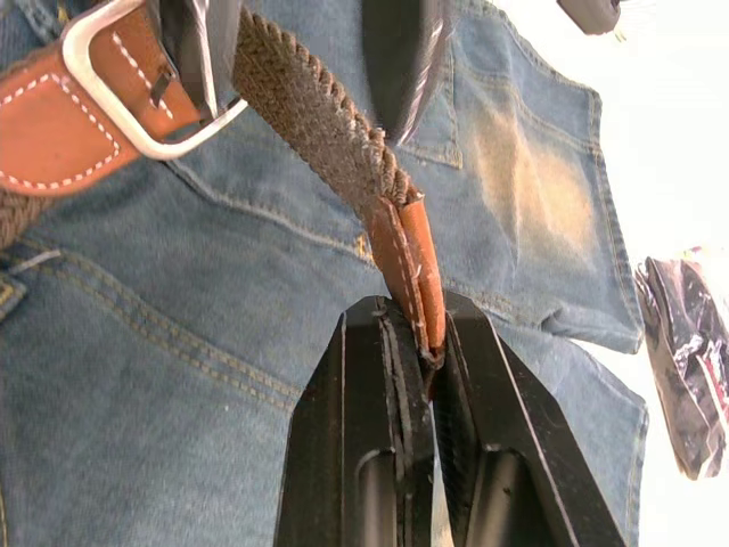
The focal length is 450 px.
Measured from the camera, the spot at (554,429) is 2.4 inches away.
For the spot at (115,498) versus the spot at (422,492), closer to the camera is the spot at (422,492).
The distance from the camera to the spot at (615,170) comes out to 18.2 inches.
